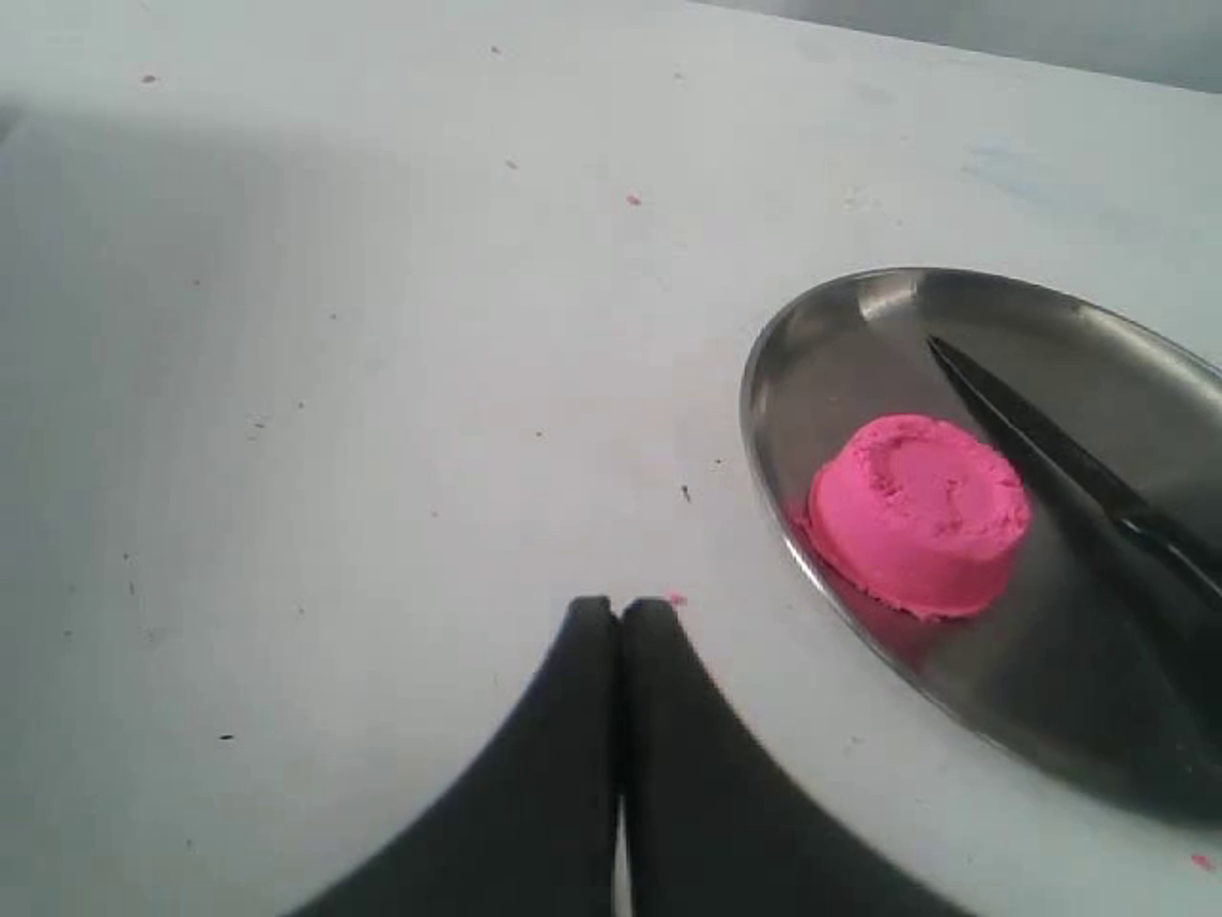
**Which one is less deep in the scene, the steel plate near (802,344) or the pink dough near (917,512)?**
pink dough

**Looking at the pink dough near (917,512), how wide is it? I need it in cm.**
7.0

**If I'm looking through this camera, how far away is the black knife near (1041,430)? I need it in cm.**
39.4

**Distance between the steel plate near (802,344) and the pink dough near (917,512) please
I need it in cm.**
11.4

